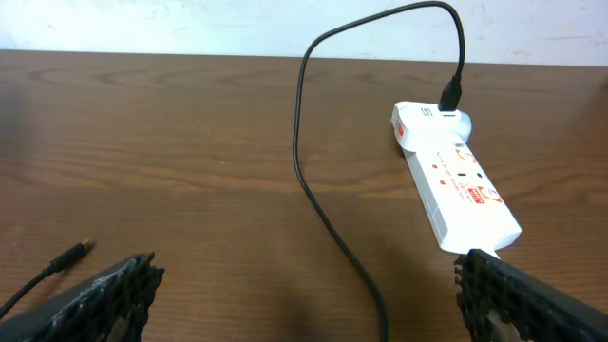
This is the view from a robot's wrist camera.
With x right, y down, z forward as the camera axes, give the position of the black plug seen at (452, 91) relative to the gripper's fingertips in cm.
14.7, -11.0, 20.2
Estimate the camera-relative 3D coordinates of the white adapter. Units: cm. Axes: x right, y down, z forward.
13.2, 4.2, 23.5
